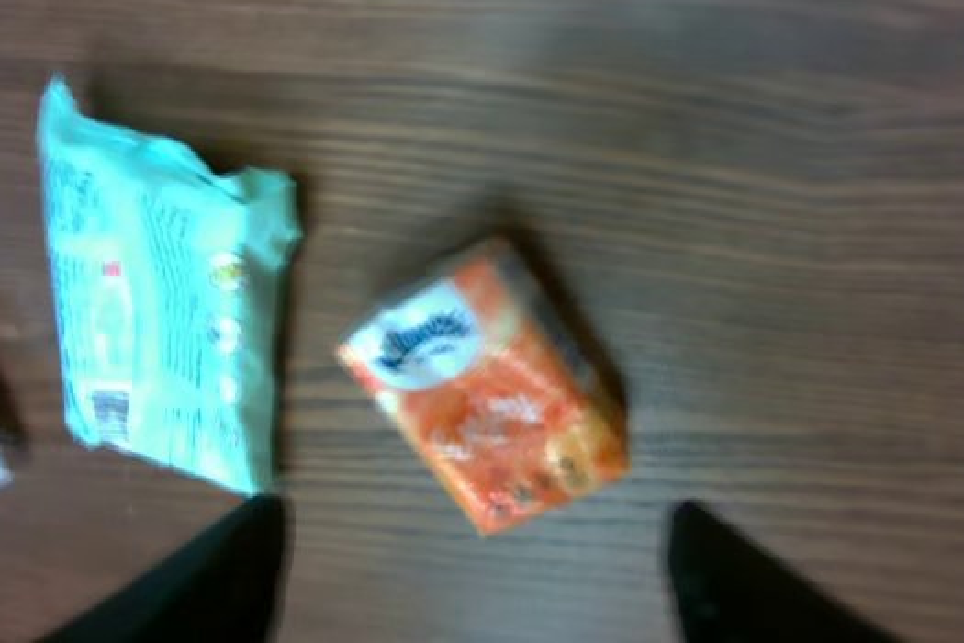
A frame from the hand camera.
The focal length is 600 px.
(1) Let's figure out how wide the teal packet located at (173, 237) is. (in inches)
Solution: 2.7 inches.
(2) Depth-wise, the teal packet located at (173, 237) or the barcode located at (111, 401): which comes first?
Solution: The teal packet.
